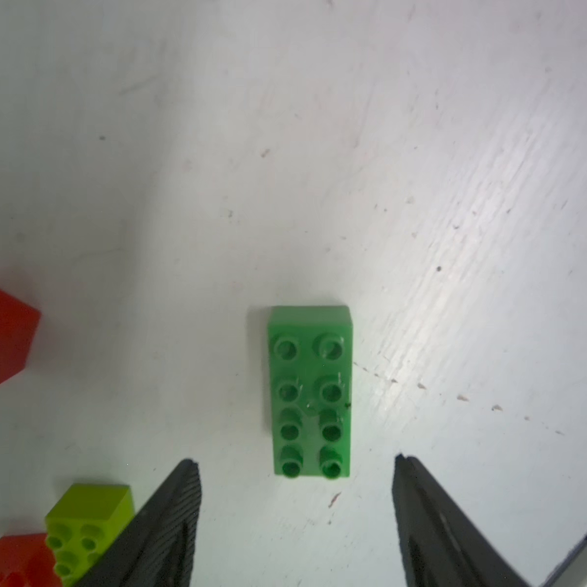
(1) If the lime brick at (92, 512) and the green brick at (307, 331) traded places in a tray, with the green brick at (307, 331) moving to where the lime brick at (92, 512) is, which way in the image would the green brick at (307, 331) move, right or left?
Solution: left
(2) From the camera's view, which of the two is not the leftmost: the green brick at (307, 331) or the lime brick at (92, 512)?
Solution: the green brick
